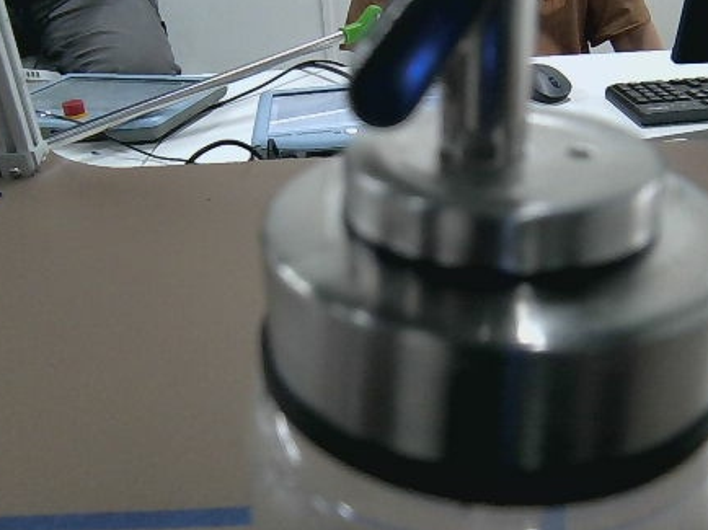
Depth-wise, of pixel (115,504) and pixel (454,346), the nearer is pixel (454,346).
Along the camera's viewing axis, pixel (615,366) is 25 centimetres out.
The range from the camera to pixel (62,97) is 114 centimetres.
The 3D distance between pixel (615,366) and pixel (62,97) comes to 107 centimetres.
The camera depth at pixel (147,397) is 39 centimetres.
Seen from the camera, pixel (641,132) lies further off than pixel (472,393) by about 71 centimetres.
